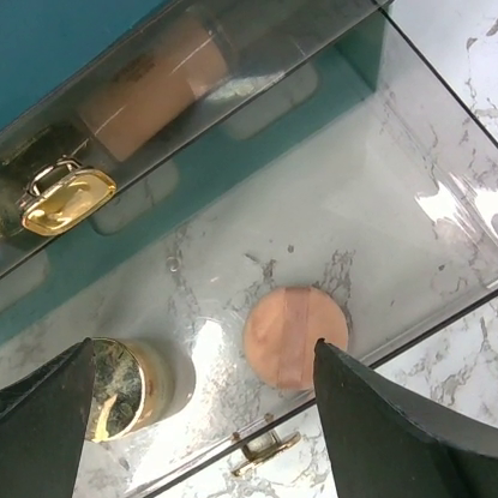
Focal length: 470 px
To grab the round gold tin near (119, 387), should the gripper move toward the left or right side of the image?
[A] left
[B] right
A
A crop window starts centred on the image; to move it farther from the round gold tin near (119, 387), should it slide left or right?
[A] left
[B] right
B
